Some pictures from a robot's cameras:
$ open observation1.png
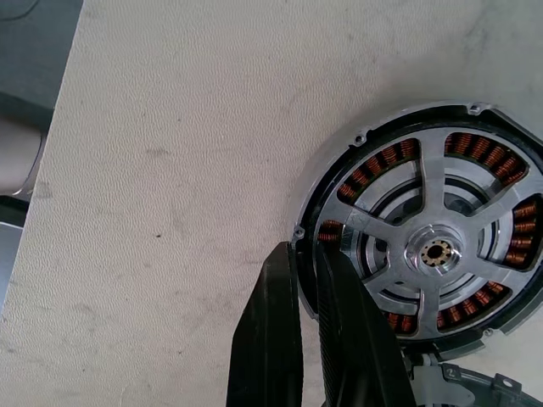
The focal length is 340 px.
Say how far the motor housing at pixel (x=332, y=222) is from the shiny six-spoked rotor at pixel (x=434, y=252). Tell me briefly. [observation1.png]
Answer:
roughly 3.4 centimeters
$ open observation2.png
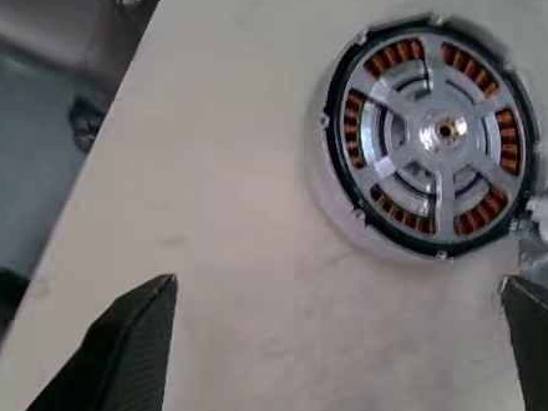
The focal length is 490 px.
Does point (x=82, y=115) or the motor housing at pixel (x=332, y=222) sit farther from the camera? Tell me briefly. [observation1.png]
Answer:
Point (x=82, y=115).
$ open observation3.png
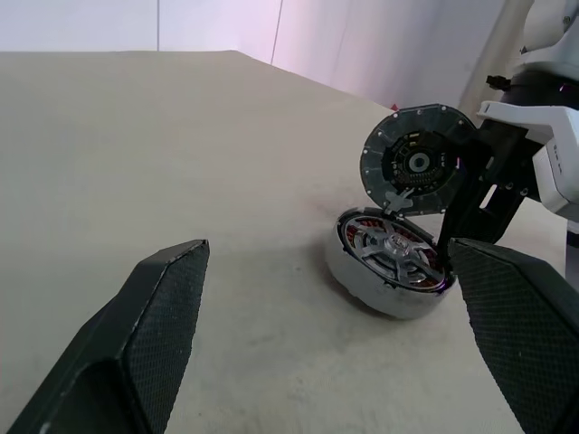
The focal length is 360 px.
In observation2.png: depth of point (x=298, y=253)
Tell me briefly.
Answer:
Roughly 19.2 centimeters.
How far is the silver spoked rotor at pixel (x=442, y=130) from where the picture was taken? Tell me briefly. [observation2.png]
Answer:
Approximately 20.5 centimeters.
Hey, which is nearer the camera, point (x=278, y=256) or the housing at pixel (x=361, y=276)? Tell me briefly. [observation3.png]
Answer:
The housing at pixel (x=361, y=276) is in front.
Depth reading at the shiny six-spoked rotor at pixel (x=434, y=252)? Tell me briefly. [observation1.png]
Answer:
10.5 centimeters from the camera.
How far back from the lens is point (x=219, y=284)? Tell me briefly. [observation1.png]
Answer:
Depth: 15.8 centimeters.
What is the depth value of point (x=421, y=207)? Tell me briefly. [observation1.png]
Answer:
I'd say 10.2 centimeters.
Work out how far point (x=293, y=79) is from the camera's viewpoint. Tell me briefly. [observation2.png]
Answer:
Approximately 20.5 centimeters.
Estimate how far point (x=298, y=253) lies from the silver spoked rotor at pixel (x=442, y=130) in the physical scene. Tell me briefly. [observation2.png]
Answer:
My estimate is 8.0 centimeters.
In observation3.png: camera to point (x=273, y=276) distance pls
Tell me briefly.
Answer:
It's 26.9 centimeters away.
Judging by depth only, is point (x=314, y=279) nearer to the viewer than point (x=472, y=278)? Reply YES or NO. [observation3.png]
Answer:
NO
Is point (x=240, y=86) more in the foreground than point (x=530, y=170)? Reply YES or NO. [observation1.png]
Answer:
NO
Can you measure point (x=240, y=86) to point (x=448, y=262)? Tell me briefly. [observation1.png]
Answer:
9.8 centimeters
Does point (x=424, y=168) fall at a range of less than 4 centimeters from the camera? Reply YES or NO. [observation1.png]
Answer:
NO
